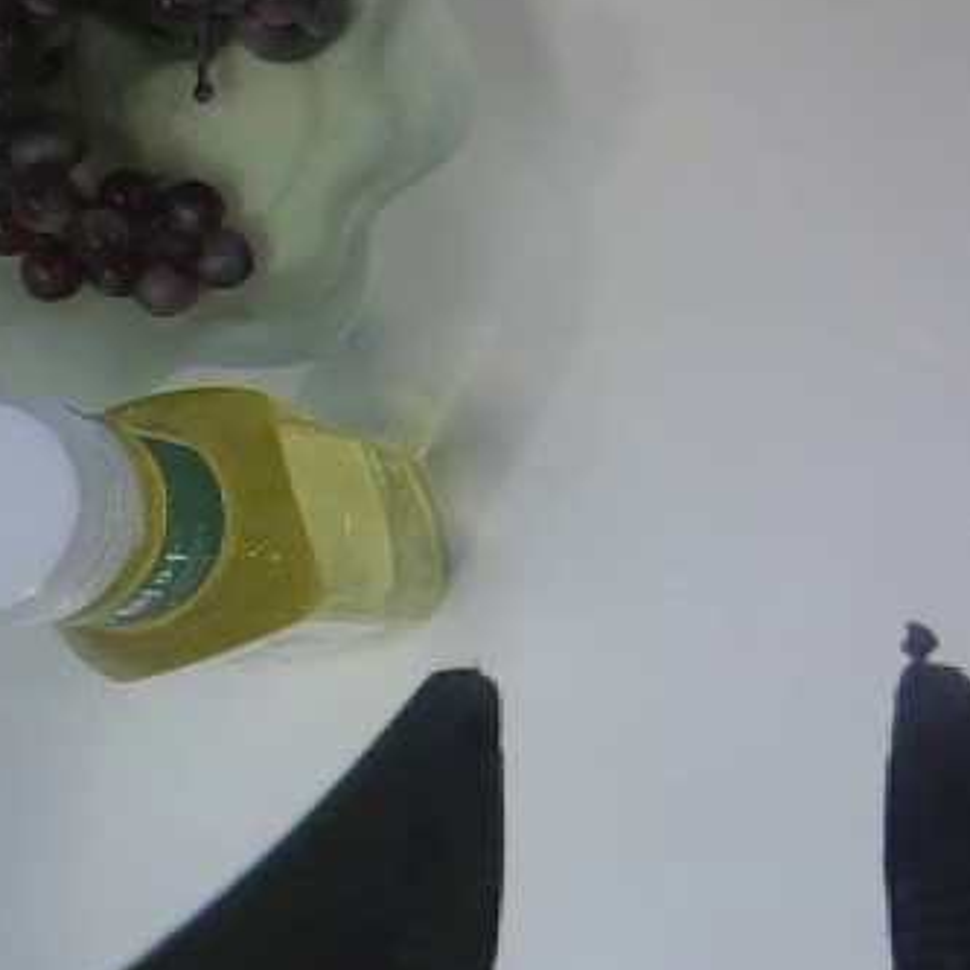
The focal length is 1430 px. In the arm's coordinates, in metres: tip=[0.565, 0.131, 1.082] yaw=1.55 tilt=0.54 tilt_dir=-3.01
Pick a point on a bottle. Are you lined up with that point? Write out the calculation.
Bottle: pixel (176, 528)
Going straight down, the gripper lands at: (770, 670)
Gap right in the image ~ -0.114 m
Gap up in the image ~ 0.031 m
Image right, in the arm's axes = (cos(yaw), sin(yaw)) = (cos(1.55), sin(1.55)) = (0.021, 1.000)
Image up, in the arm's axes = (-sin(yaw), cos(yaw)) = (-1.000, 0.021)
Move = gap right * image right + gap up * image up = -0.114 * (0.021, 1.000) + 0.031 * (-1.000, 0.021) = (-0.033, -0.113) m
Goal = tip + move = (0.565, 0.131) + (-0.033, -0.113) = (0.532, 0.018) m
Length of the move = sqrt((-0.033)**2 + (-0.113)**2) = 0.118 m
Lined up (within 0.02 m)? 0.118 >= 0.02, so no
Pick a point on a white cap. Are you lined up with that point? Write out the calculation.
White cap: pixel (7, 499)
Going straight down, the gripper lands at: (770, 670)
Gap right in the image ~ -0.128 m
Gap up in the image ~ 0.033 m
Image right, in the arm's axes = (cos(yaw), sin(yaw)) = (cos(1.55), sin(1.55)) = (0.021, 1.000)
Image up, in the arm's axes = (-sin(yaw), cos(yaw)) = (-1.000, 0.021)
Move = gap right * image right + gap up * image up = -0.128 * (0.021, 1.000) + 0.033 * (-1.000, 0.021) = (-0.036, -0.127) m
Goal = tip + move = (0.565, 0.131) + (-0.036, -0.127) = (0.529, 0.004) m
Length of the move = sqrt((-0.036)**2 + (-0.127)**2) = 0.132 m
Lined up (within 0.02 m)? 0.132 >= 0.02, so no
